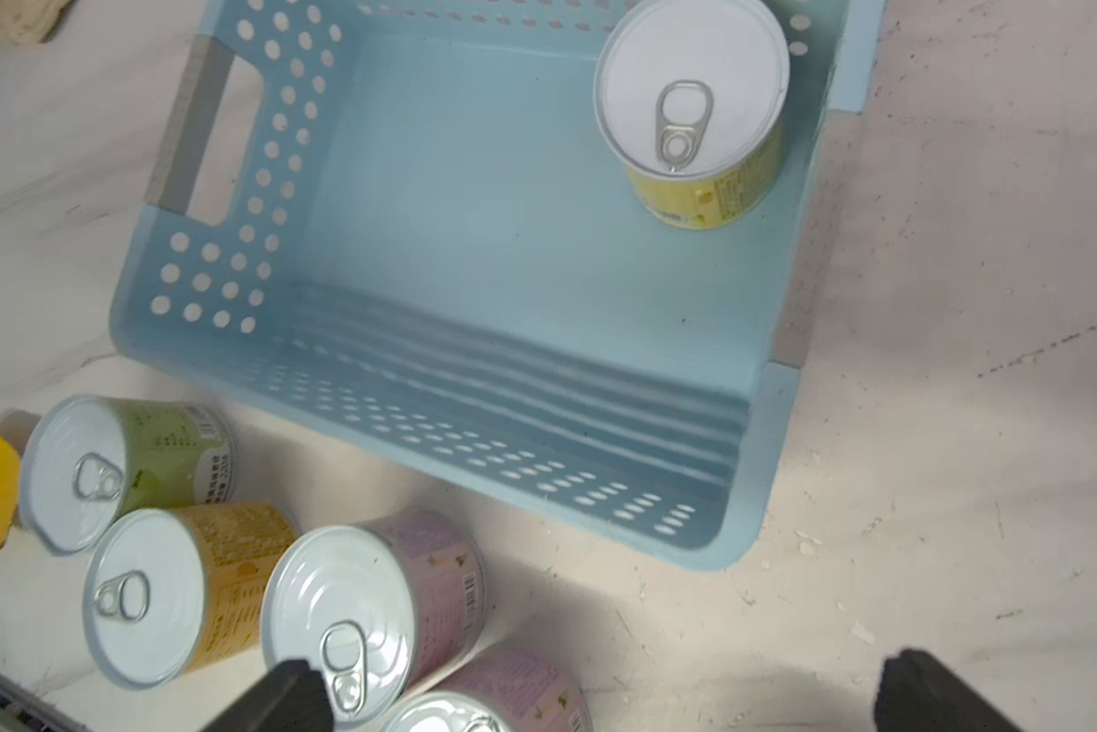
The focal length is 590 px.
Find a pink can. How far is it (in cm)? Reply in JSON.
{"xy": [374, 593], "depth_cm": 24.1}
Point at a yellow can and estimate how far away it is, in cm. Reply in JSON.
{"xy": [692, 71], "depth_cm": 23.1}
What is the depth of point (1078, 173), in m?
0.24
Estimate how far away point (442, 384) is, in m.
0.31
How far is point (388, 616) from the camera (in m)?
0.24
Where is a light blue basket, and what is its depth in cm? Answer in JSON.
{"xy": [440, 292], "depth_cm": 32.0}
